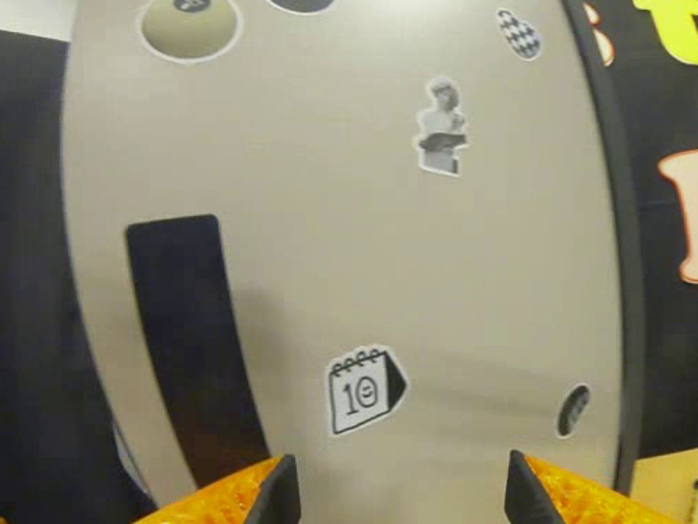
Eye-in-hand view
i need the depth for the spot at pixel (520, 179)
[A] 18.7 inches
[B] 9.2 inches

[B]

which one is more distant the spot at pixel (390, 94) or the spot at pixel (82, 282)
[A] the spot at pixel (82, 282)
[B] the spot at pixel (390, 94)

[B]

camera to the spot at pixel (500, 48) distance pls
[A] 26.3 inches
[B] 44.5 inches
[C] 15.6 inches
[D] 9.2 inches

[D]

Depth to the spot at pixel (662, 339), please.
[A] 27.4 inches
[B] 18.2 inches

[A]

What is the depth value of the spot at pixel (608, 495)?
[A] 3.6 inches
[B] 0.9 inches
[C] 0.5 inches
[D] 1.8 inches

[A]

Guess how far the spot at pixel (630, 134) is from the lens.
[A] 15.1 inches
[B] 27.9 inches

[B]

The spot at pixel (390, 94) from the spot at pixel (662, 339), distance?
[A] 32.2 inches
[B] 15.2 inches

[A]

